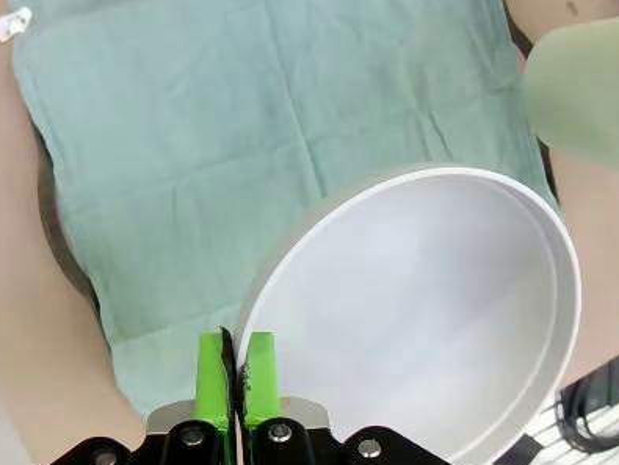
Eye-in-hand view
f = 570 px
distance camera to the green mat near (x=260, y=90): 43.0 centimeters
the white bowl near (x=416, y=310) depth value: 18.6 centimeters
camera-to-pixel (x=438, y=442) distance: 18.5 centimeters
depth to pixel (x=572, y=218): 50.9 centimeters
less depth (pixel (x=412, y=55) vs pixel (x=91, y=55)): pixel (x=91, y=55)
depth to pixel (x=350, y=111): 44.7 centimeters
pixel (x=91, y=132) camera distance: 40.3 centimeters
